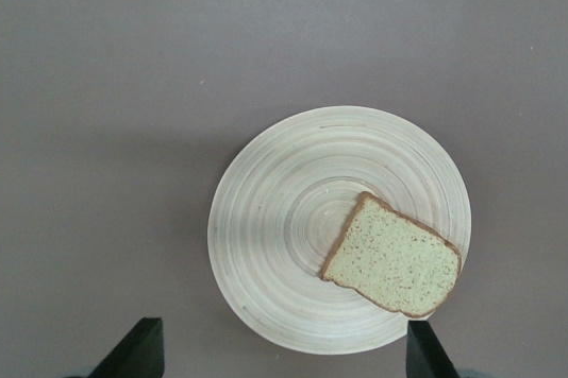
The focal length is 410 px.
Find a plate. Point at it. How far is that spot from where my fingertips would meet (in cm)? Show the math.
Where the fingertips would meet: pixel (286, 327), depth ≈ 16.4 cm
Plate: pixel (286, 193), depth ≈ 47.0 cm
Ahead = object depth − fingertip depth = 47.0 − 16.4 = 30.6 cm
Right of the fingertips ≈ -1.9 cm
Down from the fingertips ≈ -3.8 cm
Straight-line distance = √(ahead² + right² + down²) = √(30.6² + (-1.9)² + (-3.8)²) = 30.9 cm
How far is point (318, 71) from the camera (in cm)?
45.5
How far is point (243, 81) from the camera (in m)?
0.450
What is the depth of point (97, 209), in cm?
47.0
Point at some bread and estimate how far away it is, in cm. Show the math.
Location: (388, 257)
Edges: (341, 233), (450, 290)
Apparent size = √((450 − 341)² + (290 − 233)²) = 123 px
Real size ≈ 14.0 cm
Distance = focal length × real size / apparent size = 410 × 14.0 / 123 = 46.7 cm
